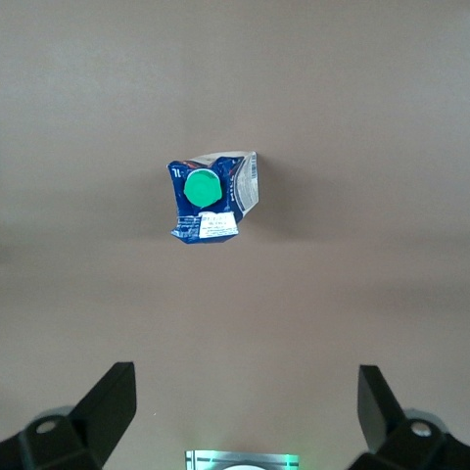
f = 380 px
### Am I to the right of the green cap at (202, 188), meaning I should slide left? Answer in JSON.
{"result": true}

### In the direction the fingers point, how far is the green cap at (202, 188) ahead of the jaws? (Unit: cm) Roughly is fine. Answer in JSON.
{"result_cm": 18}

